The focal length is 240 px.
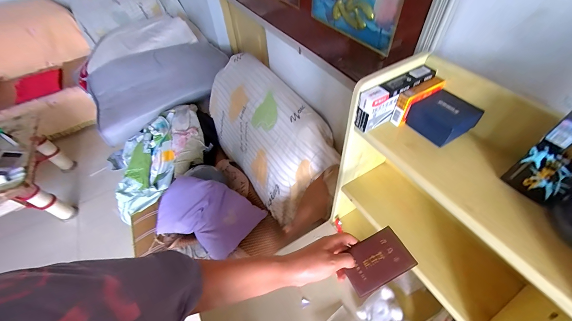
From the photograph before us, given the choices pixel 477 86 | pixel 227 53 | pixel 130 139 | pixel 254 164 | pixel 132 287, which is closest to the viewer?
pixel 132 287

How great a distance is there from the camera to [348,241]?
0.42m

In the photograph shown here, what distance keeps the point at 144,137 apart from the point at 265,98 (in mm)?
941

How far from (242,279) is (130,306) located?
6.08 inches

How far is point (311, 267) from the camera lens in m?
0.36

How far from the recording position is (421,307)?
608 mm

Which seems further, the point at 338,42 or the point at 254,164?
the point at 338,42

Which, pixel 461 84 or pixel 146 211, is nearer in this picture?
pixel 461 84

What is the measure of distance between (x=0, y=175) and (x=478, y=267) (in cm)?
229.8

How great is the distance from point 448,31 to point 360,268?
1.461 ft

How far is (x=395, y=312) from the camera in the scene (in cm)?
53.8

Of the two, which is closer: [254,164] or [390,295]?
[390,295]

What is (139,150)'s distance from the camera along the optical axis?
1.40 meters

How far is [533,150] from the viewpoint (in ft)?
0.98

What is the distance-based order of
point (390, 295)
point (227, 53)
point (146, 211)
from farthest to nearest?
1. point (227, 53)
2. point (146, 211)
3. point (390, 295)

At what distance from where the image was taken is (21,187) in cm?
141.2

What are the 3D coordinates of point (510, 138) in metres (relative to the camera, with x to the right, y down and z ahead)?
(0.332, -0.033, 0.357)

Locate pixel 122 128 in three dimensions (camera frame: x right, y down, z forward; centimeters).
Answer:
(-107.6, -21.4, 158.5)

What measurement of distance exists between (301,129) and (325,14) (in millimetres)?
385

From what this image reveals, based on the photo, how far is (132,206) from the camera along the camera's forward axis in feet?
4.27

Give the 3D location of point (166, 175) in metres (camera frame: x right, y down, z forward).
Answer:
(-0.665, 0.087, 1.345)

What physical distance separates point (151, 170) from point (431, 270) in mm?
1335

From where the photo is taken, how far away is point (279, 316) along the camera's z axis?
634 millimetres
